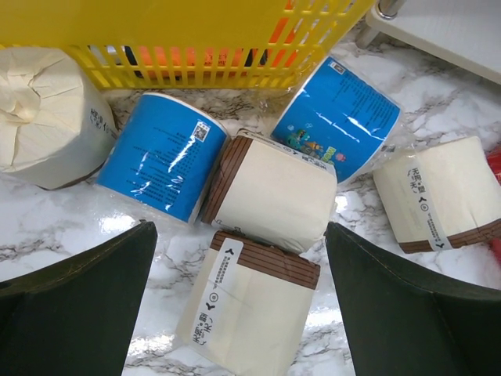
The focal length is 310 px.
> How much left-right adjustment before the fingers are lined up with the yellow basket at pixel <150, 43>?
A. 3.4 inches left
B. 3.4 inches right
A. 3.4 inches left
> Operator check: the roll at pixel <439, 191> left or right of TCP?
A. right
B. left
A. right
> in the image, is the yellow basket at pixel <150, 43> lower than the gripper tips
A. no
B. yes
A. no
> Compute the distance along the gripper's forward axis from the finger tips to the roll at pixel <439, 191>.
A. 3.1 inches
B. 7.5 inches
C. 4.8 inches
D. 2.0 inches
C. 4.8 inches
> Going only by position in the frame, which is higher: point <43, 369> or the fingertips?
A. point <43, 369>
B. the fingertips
B. the fingertips
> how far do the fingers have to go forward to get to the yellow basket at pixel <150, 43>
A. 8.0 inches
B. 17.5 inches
A. 8.0 inches
